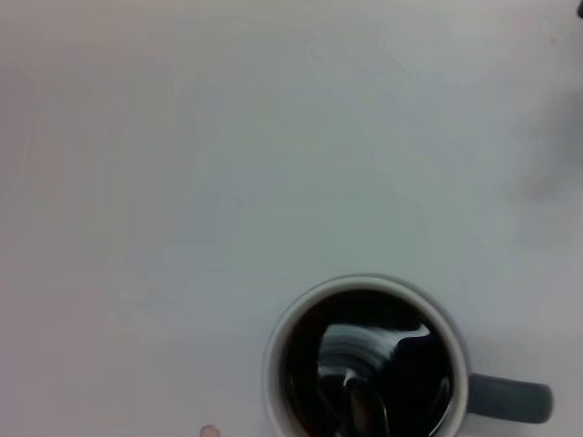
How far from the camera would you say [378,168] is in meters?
0.34

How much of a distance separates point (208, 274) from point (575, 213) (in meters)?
0.20

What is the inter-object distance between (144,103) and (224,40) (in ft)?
0.21

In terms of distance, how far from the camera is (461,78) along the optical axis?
13.30 inches

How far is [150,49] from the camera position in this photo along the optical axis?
0.38 meters

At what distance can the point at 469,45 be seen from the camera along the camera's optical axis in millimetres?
341

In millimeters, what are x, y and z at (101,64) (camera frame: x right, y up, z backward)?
(-124, 102, -387)

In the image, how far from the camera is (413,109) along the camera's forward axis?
33.9cm

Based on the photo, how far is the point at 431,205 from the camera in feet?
1.06

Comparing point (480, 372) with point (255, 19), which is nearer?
point (480, 372)

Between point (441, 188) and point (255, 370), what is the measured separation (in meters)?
0.14

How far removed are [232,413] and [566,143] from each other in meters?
0.23

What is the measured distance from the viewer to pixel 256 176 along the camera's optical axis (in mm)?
348

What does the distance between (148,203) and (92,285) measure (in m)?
0.06

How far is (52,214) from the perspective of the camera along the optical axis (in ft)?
1.22

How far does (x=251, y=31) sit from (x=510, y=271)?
210 mm

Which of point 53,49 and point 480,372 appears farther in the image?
point 53,49

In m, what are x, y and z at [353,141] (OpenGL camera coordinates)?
(0.036, 0.045, -0.341)

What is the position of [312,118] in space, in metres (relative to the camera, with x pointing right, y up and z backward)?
(0.013, 0.059, -0.349)

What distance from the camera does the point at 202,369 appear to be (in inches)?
13.03
